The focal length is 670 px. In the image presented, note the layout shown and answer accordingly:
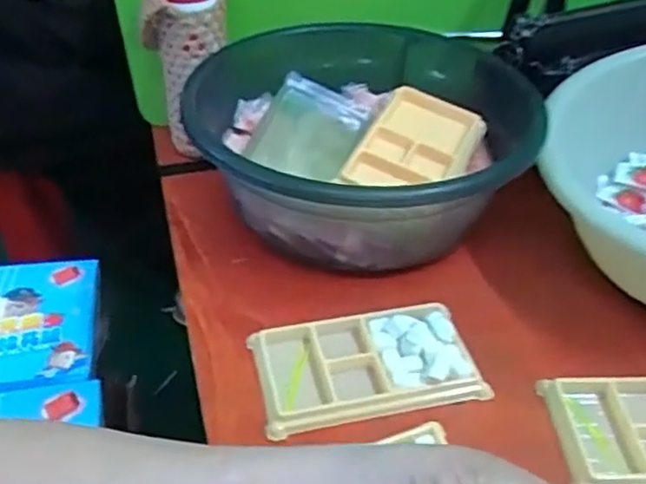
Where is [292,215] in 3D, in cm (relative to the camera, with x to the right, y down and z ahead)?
(-2.1, -1.8, 46.5)

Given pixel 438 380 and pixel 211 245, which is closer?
pixel 438 380

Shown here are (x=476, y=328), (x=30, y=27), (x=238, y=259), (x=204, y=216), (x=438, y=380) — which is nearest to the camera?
(x=438, y=380)

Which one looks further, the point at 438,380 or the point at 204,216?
the point at 204,216

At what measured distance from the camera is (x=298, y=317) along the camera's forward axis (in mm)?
449

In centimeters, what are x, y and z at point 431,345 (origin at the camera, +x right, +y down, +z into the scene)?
(6.9, 6.6, 42.6)

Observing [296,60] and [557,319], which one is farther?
[296,60]

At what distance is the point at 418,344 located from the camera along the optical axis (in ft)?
1.399

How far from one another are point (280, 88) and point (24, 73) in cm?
63.4

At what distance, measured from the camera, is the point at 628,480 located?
36.5cm

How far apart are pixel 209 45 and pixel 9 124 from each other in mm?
619

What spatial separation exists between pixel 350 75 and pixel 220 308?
25.7cm

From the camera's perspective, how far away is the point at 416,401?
0.406 m

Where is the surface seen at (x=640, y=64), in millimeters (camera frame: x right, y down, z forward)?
(257, -144, 545)

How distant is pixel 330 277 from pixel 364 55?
214 mm

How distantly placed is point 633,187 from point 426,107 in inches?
7.30

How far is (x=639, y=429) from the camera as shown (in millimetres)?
392

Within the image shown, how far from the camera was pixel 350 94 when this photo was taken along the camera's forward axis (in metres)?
0.595

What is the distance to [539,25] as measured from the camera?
1.756 feet

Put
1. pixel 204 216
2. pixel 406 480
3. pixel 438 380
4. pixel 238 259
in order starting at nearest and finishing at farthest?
pixel 406 480 → pixel 438 380 → pixel 238 259 → pixel 204 216

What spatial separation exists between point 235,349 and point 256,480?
0.583 feet

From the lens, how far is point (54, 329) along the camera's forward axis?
24.37 inches

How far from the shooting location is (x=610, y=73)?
0.539 meters
